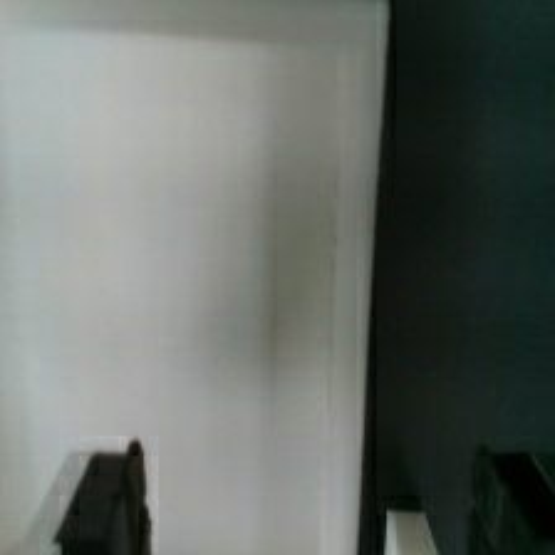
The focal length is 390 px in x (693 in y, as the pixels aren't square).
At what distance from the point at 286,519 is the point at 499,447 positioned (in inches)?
4.64

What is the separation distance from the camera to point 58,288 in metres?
0.20

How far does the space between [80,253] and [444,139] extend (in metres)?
0.18

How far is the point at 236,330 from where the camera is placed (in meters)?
0.20

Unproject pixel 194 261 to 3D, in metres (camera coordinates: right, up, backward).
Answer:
(-0.043, 0.003, -0.194)

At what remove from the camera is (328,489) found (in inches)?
8.50

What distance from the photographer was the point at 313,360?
0.668ft

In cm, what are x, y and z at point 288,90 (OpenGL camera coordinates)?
(0.3, 4.8, -18.1)

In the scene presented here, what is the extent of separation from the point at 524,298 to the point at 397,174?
0.08 m

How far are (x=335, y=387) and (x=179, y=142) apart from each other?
10.5 cm

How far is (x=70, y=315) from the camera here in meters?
0.20

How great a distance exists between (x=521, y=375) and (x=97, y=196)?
8.68 inches

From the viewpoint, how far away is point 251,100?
7.16 inches

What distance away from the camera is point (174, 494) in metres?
0.22

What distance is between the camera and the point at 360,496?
21.6cm

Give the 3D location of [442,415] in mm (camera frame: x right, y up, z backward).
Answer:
(86, -42, -209)

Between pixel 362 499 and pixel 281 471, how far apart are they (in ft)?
0.15

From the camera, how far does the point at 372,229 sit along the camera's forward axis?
192 mm
